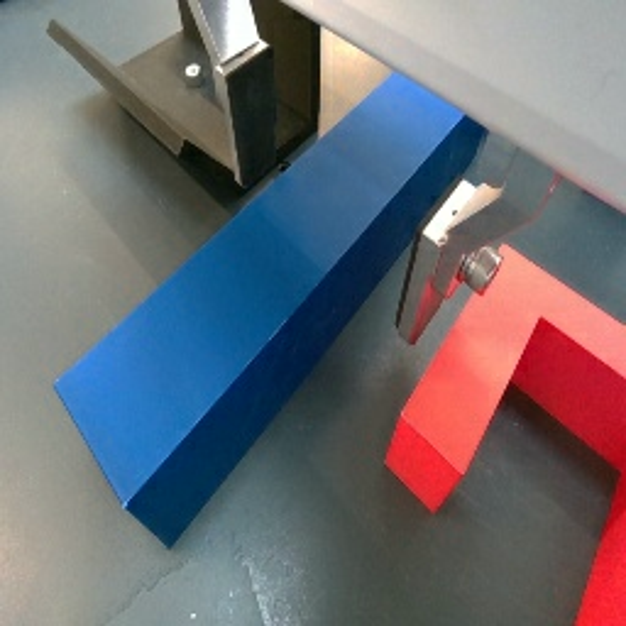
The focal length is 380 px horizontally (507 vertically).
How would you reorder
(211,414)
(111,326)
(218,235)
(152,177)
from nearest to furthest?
(211,414) → (218,235) → (111,326) → (152,177)

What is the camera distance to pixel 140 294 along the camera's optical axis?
16.4 centimetres

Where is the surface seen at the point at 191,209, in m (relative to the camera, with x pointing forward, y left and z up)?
(0.188, 0.056, 0.038)

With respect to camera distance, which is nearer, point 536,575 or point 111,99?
point 536,575

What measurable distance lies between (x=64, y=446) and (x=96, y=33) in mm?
240

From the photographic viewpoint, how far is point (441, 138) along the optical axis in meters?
0.153

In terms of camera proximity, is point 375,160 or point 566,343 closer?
point 566,343

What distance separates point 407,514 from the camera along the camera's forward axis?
0.407 ft

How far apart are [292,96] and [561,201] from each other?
0.145 metres

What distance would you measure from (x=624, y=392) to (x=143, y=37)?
1.011 ft

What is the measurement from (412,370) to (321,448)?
43 millimetres

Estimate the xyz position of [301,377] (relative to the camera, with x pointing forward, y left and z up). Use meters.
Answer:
(0.143, 0.002, -0.018)

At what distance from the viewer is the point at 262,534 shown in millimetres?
122

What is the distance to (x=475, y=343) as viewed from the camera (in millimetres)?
117

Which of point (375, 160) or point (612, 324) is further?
point (375, 160)

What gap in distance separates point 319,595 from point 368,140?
123 millimetres

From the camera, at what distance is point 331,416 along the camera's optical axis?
0.457ft

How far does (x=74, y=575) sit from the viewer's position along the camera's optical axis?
117 mm

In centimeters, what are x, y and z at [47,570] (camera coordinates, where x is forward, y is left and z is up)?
(11.7, 8.0, -6.0)

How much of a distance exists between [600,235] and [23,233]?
10.83 inches

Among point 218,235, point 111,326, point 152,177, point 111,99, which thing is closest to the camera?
point 218,235

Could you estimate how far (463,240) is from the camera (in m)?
0.109

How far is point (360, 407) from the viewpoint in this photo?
5.55 inches
